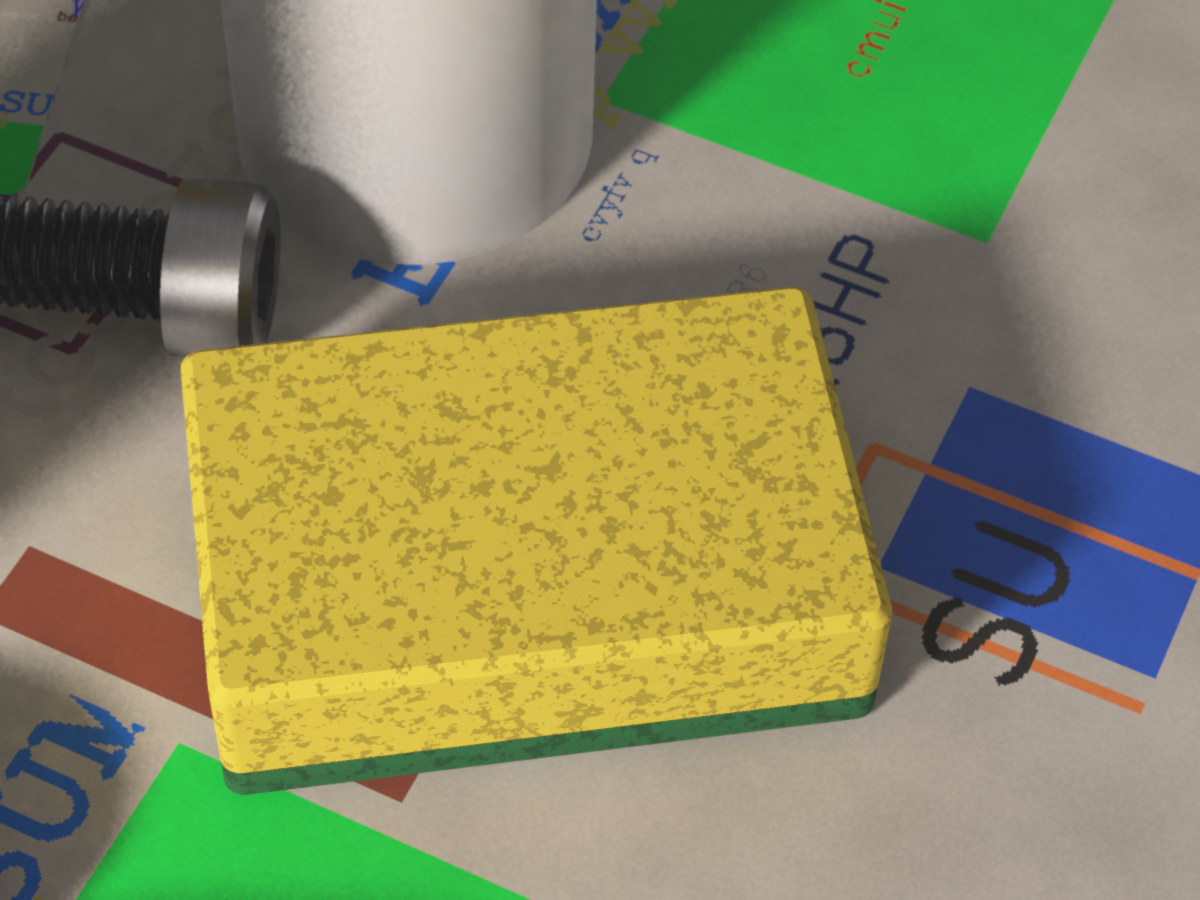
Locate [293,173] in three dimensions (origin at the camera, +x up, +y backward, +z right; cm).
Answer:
(4.9, -49.4, -5.4)

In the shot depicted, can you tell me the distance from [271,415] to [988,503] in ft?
0.405

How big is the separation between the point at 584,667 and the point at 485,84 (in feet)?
0.352

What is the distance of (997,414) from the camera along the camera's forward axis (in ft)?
1.597

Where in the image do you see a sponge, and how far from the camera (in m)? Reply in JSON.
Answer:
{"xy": [527, 539], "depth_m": 0.433}

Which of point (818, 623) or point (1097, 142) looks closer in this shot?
point (818, 623)

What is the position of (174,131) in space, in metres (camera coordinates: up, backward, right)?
(0.060, -0.521, -0.080)

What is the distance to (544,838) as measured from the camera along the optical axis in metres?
0.436

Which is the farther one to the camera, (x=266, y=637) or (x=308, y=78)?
(x=308, y=78)

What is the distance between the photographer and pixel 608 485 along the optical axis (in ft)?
1.441

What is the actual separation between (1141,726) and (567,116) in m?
0.147

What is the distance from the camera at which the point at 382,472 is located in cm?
44.0

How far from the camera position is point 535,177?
498mm

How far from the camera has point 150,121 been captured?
523mm

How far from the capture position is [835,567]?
0.431m

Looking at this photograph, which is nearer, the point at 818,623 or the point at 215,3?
the point at 818,623

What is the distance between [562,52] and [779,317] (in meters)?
0.062

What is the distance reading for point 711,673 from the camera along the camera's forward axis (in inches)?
16.94
